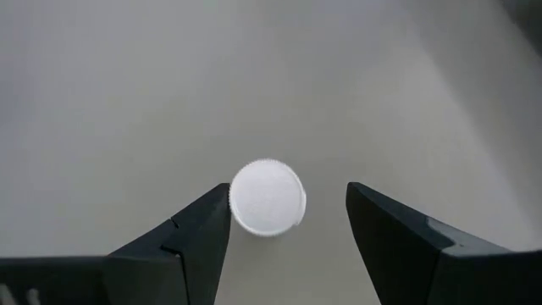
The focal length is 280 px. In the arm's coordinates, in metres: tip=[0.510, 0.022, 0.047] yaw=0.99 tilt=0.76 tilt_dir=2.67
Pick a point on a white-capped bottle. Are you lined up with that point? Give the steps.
White-capped bottle: pixel (267, 196)
Where the gripper would land if lowered vertically: (295, 199)
Offset right in the image ≈ -0.009 m
Offset up in the image ≈ -0.002 m
Image right, in the arm's axes = (cos(yaw), sin(yaw)) = (cos(0.99), sin(0.99)) = (0.549, 0.836)
Image up, in the arm's axes = (-sin(yaw), cos(yaw)) = (-0.836, 0.549)
Move = offset right · image right + offset up · image up = -0.009 · (0.549, 0.836) + (-0.002) · (-0.836, 0.549) = (-0.003, -0.009) m
New position = tip + move = (0.510, 0.022) + (-0.003, -0.009) = (0.507, 0.013) m
Length of the move = √((-0.003)² + (-0.009)²) = 0.009 m
Lined up (within 0.02 m)? 0.009 < 0.02, so yes
